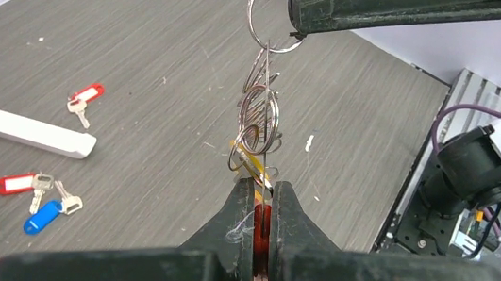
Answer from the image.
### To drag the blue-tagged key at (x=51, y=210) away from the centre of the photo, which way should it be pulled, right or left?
left

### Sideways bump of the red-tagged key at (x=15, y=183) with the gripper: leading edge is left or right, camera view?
left

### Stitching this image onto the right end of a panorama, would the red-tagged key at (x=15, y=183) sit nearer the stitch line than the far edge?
yes

